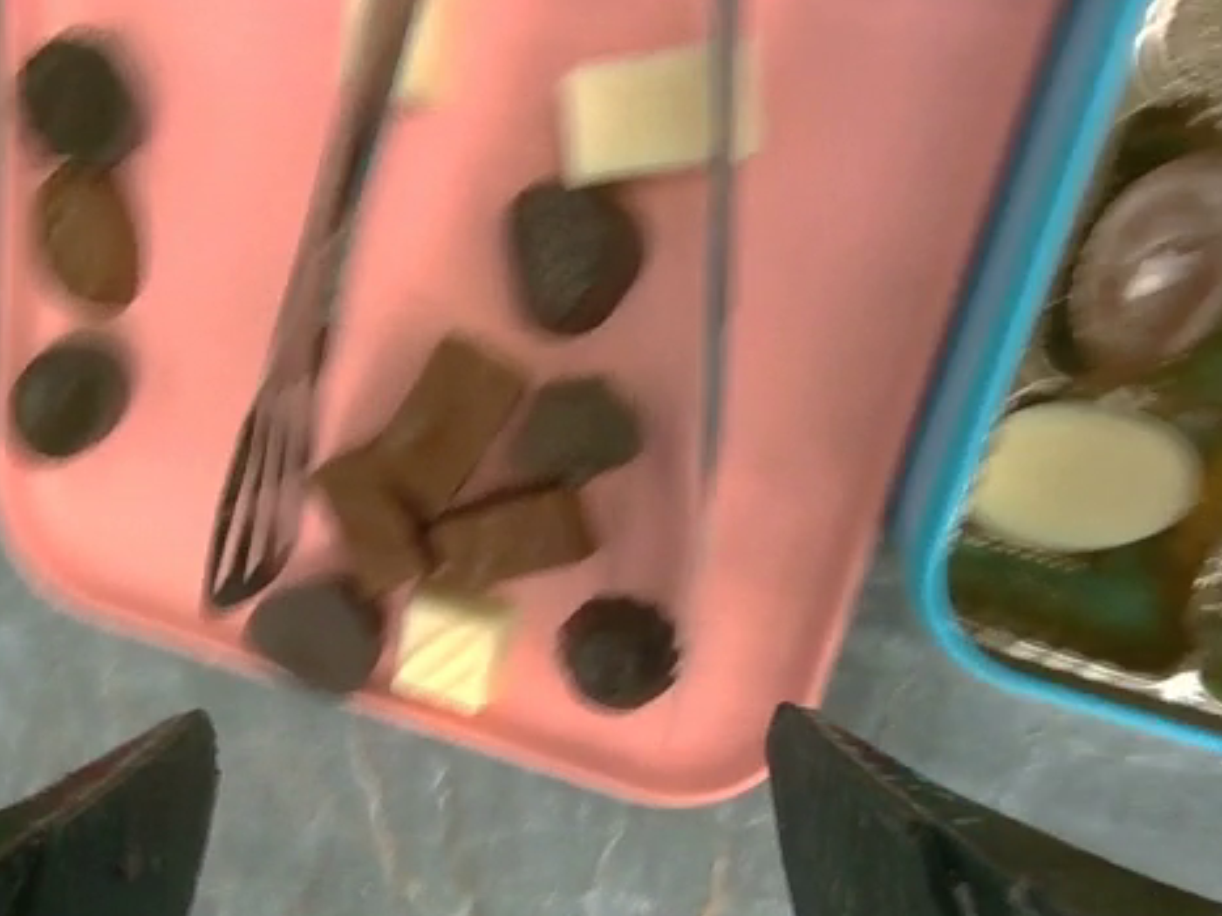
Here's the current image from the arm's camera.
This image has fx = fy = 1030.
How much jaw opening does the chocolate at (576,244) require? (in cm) About 3 cm.
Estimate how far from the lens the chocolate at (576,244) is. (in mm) About 209 mm.
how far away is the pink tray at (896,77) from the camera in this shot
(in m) About 0.20 m.
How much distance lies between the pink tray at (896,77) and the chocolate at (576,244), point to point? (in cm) About 7 cm.
